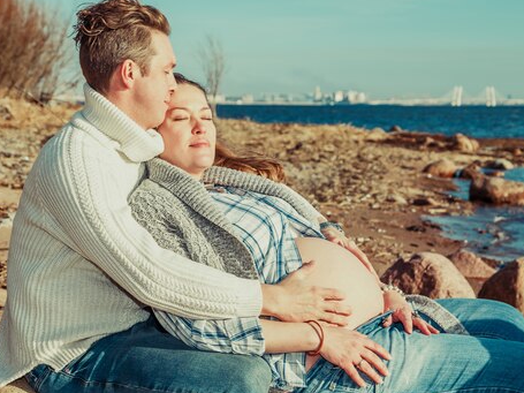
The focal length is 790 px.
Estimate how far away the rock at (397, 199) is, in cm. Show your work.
Opposite edges: (387, 197), (408, 204)
True span ~ 34.0 cm
Apparent span = sqrt((408 - 387)**2 + (204 - 197)**2) = 22 px
Depth = focal length * true span / apparent span = 790 * 34.0 / 22 = 1220.9 cm
